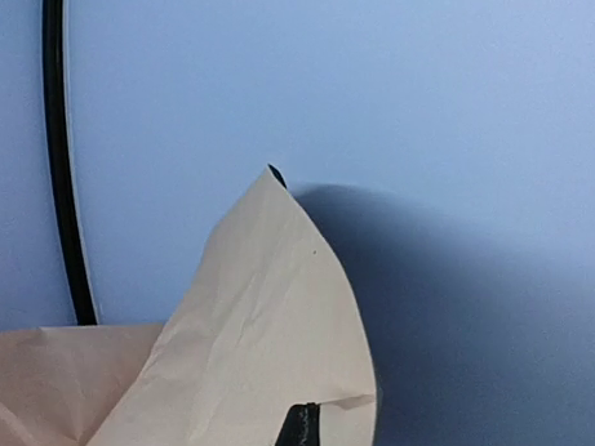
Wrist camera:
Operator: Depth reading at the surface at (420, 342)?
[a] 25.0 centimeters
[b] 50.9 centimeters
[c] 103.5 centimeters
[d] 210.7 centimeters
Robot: [b]
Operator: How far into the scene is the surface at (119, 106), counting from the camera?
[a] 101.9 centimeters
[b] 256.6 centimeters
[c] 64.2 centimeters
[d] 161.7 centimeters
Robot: [c]
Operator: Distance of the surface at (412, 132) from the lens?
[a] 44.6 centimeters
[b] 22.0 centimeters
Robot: [a]
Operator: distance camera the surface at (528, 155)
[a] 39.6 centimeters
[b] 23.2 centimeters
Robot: [a]
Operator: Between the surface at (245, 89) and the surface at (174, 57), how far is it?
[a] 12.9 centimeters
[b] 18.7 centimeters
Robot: [a]
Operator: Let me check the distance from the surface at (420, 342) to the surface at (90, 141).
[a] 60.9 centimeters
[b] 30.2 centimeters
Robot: [a]
